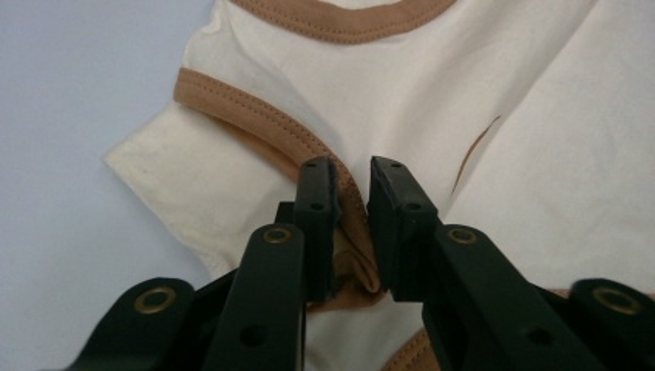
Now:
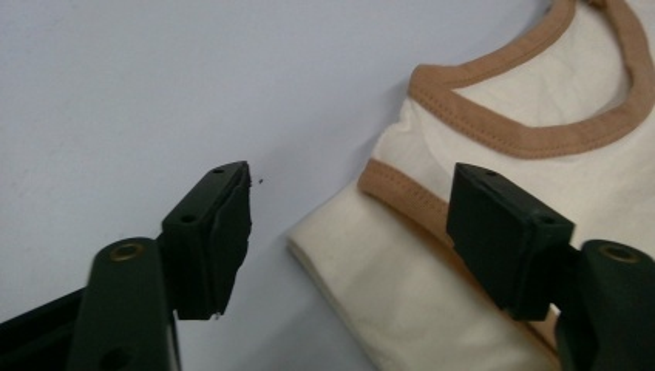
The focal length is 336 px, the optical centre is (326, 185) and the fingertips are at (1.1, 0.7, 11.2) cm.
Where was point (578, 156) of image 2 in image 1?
[405, 35]
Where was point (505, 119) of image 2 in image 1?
[319, 3]
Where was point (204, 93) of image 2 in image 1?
out of view
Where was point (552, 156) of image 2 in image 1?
[377, 38]
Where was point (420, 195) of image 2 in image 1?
[230, 96]
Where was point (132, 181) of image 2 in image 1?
out of view
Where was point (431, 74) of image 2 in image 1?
out of view
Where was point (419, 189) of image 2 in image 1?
[227, 90]
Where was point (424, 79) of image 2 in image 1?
out of view
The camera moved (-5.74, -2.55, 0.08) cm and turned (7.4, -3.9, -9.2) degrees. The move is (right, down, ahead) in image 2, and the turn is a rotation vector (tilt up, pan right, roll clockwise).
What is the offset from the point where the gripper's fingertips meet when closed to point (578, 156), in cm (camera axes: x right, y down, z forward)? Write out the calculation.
Same point in image 1: (405, 35)
Lens distortion: small
Corrected for the turn = (405, 35) rotated by (-7.4, 3.9, 9.2) degrees = (445, 98)
Shift in x = 445 - 578 = -133 px
Pixels from centre = 445 - 326 = 119 px
Depth = (focal length · move right - pixels from centre · move ahead) / shift = (336 · (-5.74) - 119 · 0.08) / (-133) = (-1928.64 - 9.52) / (-133) = -1938.16 / (-133) = 14.6 cm
Right of the camera ≈ 11.1 cm
Down from the camera ≈ -1.2 cm
Offset = (right, down, depth) - fingertips = (11.1, -1.2, 14.6) - (1.1, 0.7, 11.2) = (10.0, -1.9, 3.4) cm
Is that point where the fingertips would close? no
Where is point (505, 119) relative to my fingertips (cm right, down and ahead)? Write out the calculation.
Same point in image 1: (319, 3)
Lens distortion: small
Corrected for the turn = (319, 3) rotated by (-7.4, 3.9, 9.2) degrees = (366, 58)
Shift in x = 366 - 505 = -139 px
Pixels from centre = 366 - 326 = 40 px
Depth = (focal length · move right - pixels from centre · move ahead) / shift = (336 · (-5.74) - 40 · 0.08) / (-139) = (-1928.64 - 3.2) / (-139) = -1931.84 / (-139) = 13.9 cm
Right of the camera = (x - centre x) · depth / focal length = (505 - 326) · 13.9 / 336 = 7.4 cm
Down from the camera = (y - centre y) · depth / focal length = (119 - 185) · 13.9 / 336 = -2.7 cm
Offset = (right, down, depth) - fingertips = (7.4, -2.7, 13.9) - (1.1, 0.7, 11.2) = (6.3, -3.4, 2.7) cm
Is that point where the fingertips would close? no
